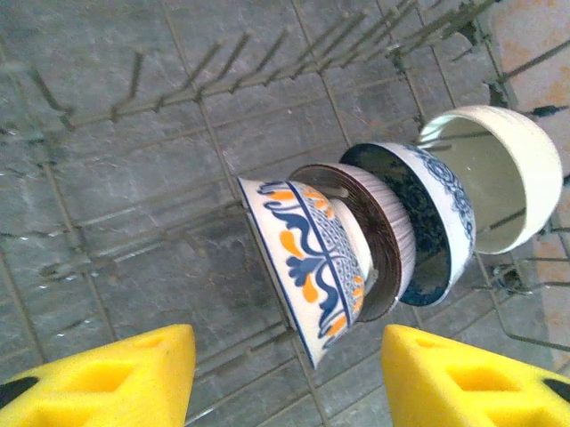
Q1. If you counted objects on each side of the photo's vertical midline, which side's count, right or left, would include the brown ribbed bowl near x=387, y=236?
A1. right

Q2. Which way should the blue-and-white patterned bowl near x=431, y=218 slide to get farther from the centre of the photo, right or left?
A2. right

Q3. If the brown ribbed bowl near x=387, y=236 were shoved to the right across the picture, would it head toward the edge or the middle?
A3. the edge

